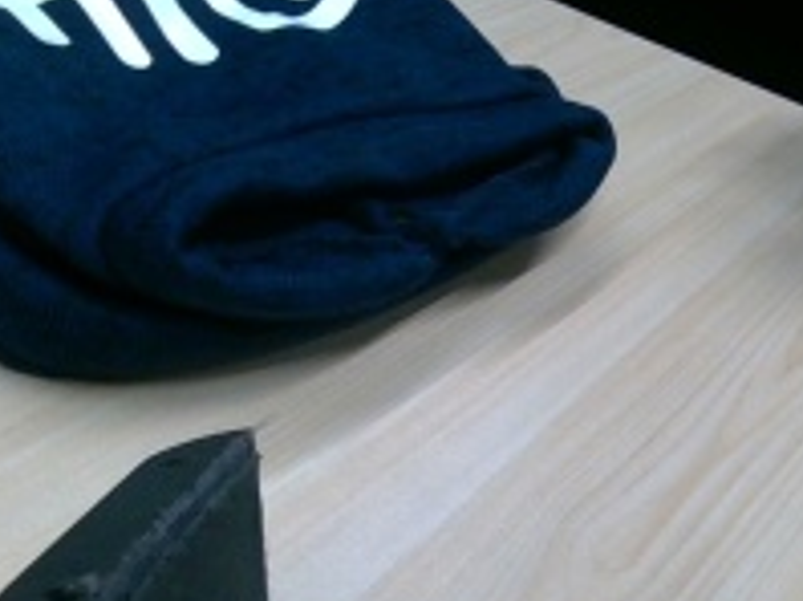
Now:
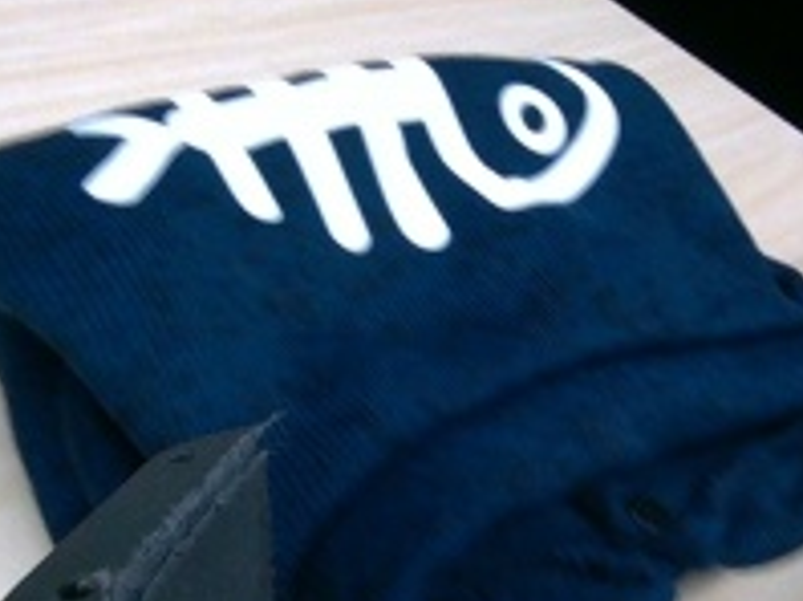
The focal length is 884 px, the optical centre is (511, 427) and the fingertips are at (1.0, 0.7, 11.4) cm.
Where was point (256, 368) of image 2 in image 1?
[57, 124]
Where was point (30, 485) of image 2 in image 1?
out of view
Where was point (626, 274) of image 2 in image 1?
[369, 60]
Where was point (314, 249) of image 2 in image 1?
[104, 67]
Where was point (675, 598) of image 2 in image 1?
[444, 284]
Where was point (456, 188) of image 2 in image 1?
[222, 22]
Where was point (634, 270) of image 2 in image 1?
[376, 58]
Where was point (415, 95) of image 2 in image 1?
out of view
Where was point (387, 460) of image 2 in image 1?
[167, 167]
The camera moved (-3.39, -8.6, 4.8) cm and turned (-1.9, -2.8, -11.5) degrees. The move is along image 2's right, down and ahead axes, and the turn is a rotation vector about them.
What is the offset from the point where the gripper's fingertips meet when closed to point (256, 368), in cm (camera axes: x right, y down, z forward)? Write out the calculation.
In image 1: (57, 124)
Lens distortion: small
Without the rotation = (57, 124) rotated by (1.9, 2.8, 11.5) degrees = (175, 18)
Parallax in y = 18 − 368 = -350 px
Pixels from centre = 18 − 427 = -409 px
Depth = (focal length × move down − pixels from centre × move ahead) / parallax = (884 × (-8.6) − (-409) × 4.8) / (-350) = (-7602.4 − (-1963.2)) / (-350) = -5639.2 / (-350) = 16.1 cm
Right of the camera = (x − centre x) × depth / focal length = (256 − 511) × 16.1 / 884 = -4.6 cm
Down from the camera = (y − centre y) × depth / focal length = (368 − 427) × 16.1 / 884 = -1.1 cm
Offset = (right, down, depth) − fingertips = (-4.6, -1.1, 16.1) − (1.0, 0.7, 11.4) = (-5.6, -1.8, 4.7) cm
Between the fingers? no
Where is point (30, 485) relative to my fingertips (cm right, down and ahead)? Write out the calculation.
In image 1: out of view, so can't triangulate
Depth by eye ≈ 17.4 cm
Right of the camera = (x − centre x) × depth / focal length = (30 − 511) × 17.4 / 884 = -9.5 cm
Down from the camera = (y − centre y) × depth / focal length = (485 − 427) × 17.4 / 884 = 1.1 cm
Offset = (right, down, depth) − fingertips = (-9.5, 1.1, 17.4) − (1.0, 0.7, 11.4) = (-10.5, 0.4, 6.0) cm
Between the fingers? no
